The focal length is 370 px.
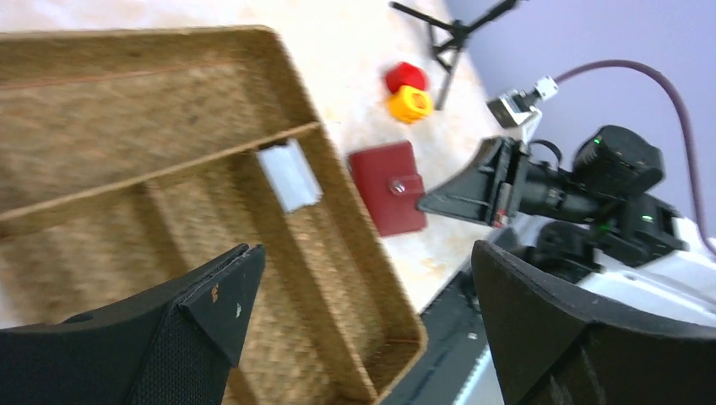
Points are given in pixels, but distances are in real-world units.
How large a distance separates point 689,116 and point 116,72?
81.4 cm

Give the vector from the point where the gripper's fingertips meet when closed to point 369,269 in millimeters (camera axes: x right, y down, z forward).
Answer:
(6, 53, 245)

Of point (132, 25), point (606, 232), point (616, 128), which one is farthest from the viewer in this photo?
point (606, 232)

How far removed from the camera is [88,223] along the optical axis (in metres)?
0.263

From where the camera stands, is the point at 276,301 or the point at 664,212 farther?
the point at 664,212

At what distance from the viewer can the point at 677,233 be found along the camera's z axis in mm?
403

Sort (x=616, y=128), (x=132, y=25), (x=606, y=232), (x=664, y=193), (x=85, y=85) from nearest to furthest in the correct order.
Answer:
(x=85, y=85)
(x=132, y=25)
(x=616, y=128)
(x=606, y=232)
(x=664, y=193)

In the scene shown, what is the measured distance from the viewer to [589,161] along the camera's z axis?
1.209ft

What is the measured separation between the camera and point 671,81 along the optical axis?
0.604 metres

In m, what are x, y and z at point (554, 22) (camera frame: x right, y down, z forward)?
(0.353, -0.335, 0.670)

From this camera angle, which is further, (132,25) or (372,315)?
(372,315)

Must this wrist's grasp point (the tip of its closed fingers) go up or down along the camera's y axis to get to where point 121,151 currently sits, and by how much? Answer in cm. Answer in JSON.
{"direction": "up", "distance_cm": 6.0}

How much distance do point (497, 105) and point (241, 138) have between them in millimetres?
285

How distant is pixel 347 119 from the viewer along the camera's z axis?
1.526 ft

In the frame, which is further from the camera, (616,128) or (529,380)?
(616,128)

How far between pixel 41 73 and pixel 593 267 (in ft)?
1.924

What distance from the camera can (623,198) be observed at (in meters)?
0.385

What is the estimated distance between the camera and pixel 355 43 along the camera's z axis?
0.511m

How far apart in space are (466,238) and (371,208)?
218mm

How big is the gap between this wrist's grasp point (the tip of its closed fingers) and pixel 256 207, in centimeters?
20.7

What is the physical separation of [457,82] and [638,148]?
37.6 cm

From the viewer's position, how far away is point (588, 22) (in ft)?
2.097

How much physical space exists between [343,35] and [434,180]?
0.246 meters

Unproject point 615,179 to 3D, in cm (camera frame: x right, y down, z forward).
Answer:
(25.3, -2.4, 36.3)

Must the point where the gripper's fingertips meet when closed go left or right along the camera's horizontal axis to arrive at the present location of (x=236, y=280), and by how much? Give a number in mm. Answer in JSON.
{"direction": "left", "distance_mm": 43}

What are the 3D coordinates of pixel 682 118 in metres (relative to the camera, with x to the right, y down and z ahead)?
(0.543, -0.143, 0.615)

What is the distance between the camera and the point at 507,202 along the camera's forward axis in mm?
393
